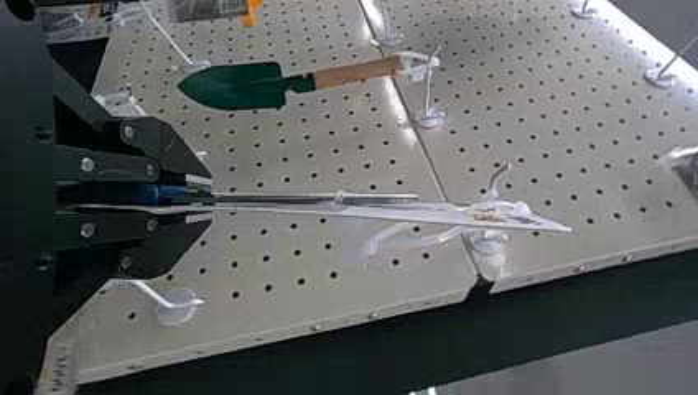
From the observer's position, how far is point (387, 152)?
1.316ft

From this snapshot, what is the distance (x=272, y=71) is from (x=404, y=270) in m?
0.23

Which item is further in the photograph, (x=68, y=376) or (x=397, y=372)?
(x=397, y=372)

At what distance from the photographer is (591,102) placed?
439mm

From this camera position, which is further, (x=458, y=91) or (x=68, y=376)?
(x=458, y=91)

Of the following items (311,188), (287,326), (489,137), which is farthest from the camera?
(489,137)

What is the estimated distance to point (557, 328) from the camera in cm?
31.4

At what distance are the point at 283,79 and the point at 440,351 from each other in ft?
0.94

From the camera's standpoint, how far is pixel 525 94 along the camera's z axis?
0.45 m

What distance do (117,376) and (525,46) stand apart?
61.0 cm

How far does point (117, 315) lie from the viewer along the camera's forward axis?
0.30 m

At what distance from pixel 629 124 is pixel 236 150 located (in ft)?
1.51

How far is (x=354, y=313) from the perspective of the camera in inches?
11.83

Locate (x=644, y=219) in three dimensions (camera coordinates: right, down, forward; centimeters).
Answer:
(28.3, 2.3, 34.6)

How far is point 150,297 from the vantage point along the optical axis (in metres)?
0.28

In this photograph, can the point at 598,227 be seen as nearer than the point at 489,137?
Yes

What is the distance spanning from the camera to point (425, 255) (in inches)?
12.98

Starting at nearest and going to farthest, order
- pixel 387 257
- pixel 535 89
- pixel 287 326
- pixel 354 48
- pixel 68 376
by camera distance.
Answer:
1. pixel 68 376
2. pixel 287 326
3. pixel 387 257
4. pixel 535 89
5. pixel 354 48

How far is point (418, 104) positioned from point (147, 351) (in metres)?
0.38

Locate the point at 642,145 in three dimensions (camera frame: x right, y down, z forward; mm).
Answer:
(325, -57, 399)

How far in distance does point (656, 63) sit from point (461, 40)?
258 mm

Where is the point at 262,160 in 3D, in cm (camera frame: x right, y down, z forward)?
(-10.2, -3.9, 39.7)

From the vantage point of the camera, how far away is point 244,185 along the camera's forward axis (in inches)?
14.88
